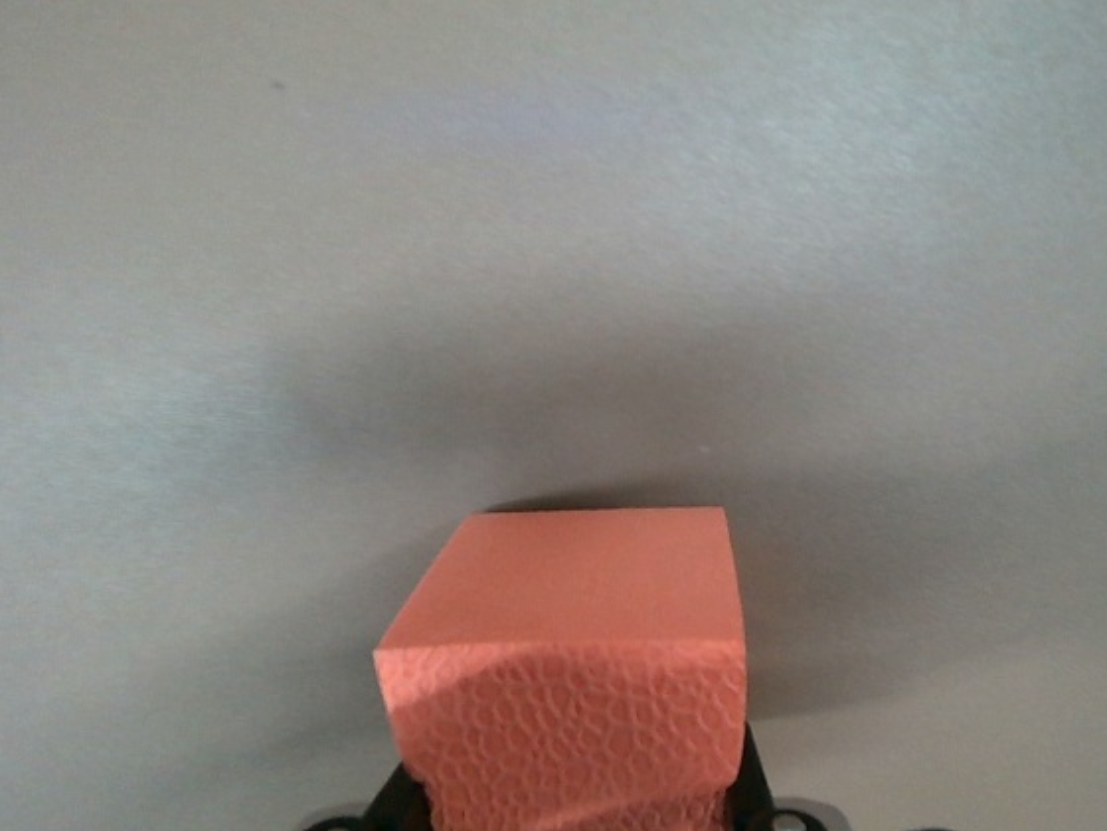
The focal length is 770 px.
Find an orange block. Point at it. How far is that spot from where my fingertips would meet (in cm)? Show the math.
Where the fingertips would meet: at (587, 754), depth ≈ 16.4 cm
Orange block: at (560, 661), depth ≈ 11.7 cm
Forward = object depth − fingertip depth = 11.7 − 16.4 = -4.7 cm
Right of the fingertips ≈ -0.1 cm
Down from the fingertips ≈ -3.1 cm
Straight-line distance = √(forward² + right² + down²) = √((-4.7)² + (-0.1)² + (-3.1)²) = 5.6 cm
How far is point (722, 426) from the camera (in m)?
0.172
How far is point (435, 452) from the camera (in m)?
0.178
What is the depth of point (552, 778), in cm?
12.3
